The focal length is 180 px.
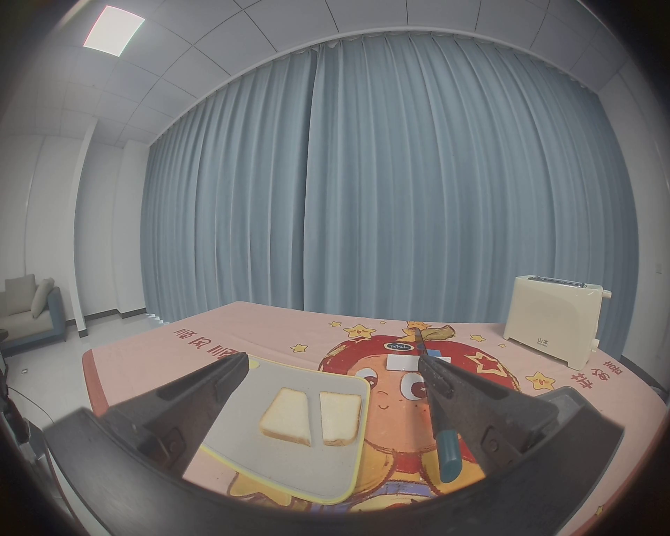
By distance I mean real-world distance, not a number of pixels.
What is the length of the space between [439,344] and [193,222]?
204.2 centimetres

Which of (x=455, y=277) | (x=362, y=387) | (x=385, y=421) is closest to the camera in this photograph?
(x=385, y=421)

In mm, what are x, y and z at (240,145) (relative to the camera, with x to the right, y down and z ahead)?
(-775, -1001, 1204)

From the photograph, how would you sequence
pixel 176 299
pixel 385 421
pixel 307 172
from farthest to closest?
pixel 176 299
pixel 307 172
pixel 385 421

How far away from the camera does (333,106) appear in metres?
0.98

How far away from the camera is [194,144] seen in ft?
4.69

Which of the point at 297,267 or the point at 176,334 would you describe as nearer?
the point at 176,334

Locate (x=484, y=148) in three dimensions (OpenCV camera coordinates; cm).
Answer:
(86.1, -69.5, 74.5)

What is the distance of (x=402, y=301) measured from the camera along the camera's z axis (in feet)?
3.23

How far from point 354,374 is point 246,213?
53.42 inches

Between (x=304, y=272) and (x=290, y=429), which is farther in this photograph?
(x=304, y=272)

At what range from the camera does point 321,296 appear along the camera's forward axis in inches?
44.33

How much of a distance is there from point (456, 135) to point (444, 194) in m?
0.40

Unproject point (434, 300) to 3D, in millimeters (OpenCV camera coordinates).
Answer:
(553, 179, 932)

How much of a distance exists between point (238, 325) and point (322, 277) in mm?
686

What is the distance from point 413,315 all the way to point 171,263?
245.4 centimetres

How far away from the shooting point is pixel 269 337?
1.356ft

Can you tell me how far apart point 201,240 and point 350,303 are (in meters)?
1.46

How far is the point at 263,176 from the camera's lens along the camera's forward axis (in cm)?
117.6

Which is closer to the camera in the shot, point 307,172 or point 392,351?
point 392,351

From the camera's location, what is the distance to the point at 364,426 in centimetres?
17.4

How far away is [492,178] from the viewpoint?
0.77 meters

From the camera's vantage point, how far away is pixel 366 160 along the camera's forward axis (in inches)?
37.76
